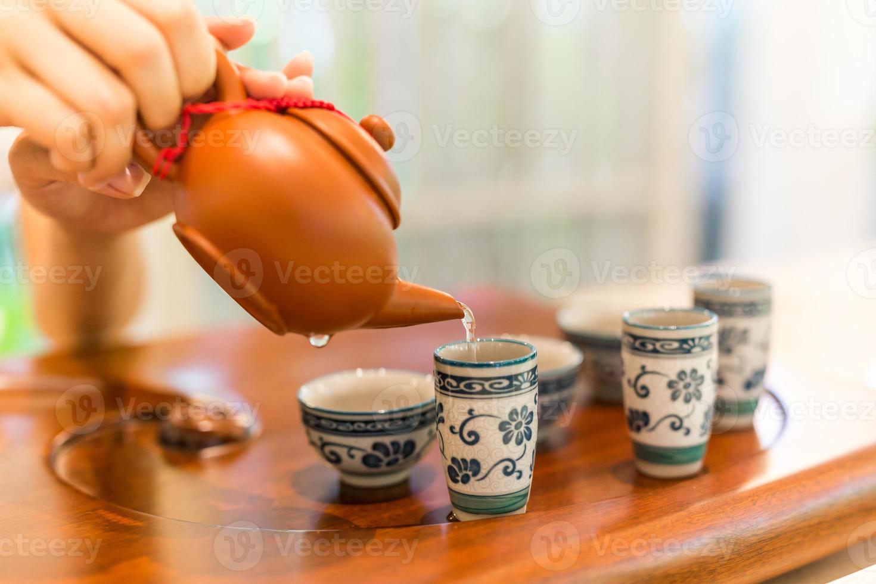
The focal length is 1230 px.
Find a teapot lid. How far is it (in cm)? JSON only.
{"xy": [357, 153], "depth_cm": 37.6}
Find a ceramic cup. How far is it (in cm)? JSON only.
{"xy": [487, 425], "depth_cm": 39.6}
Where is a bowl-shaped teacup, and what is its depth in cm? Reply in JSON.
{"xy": [370, 423], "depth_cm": 43.5}
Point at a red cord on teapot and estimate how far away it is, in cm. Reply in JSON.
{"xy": [219, 108], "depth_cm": 38.2}
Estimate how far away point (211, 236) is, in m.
0.37
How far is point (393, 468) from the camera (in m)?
0.44
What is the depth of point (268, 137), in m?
0.37
